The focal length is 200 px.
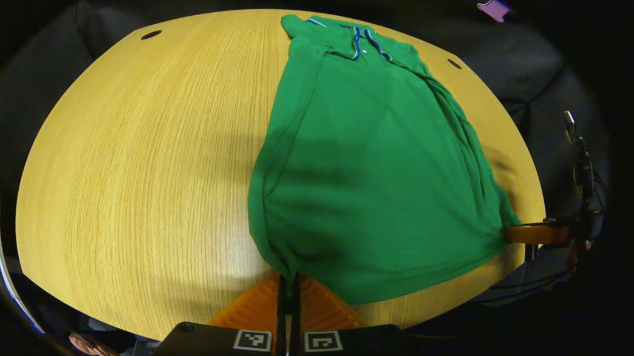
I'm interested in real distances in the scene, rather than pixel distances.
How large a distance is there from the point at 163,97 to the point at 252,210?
0.655ft

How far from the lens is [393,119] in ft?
0.703

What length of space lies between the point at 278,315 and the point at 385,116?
237 mm

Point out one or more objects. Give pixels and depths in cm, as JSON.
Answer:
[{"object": "green shirt", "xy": [370, 174], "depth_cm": 17.8}]

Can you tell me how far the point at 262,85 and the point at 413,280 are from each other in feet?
0.971

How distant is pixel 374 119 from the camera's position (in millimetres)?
209

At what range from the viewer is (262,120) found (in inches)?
7.45

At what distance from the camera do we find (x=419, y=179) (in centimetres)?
19.0

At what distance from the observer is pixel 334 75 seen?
235 millimetres

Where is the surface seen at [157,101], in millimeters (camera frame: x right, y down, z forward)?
(-188, -116, 161)

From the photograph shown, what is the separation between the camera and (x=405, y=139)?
8.12 inches

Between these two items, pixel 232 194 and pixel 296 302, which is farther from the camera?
pixel 232 194

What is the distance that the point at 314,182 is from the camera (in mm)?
164

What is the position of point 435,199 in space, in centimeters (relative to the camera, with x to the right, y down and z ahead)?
(13.2, 2.3, 18.6)

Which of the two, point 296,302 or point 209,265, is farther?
point 209,265

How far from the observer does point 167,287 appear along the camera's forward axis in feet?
0.356

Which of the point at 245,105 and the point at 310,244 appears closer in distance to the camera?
the point at 310,244

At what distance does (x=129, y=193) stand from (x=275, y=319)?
0.612ft
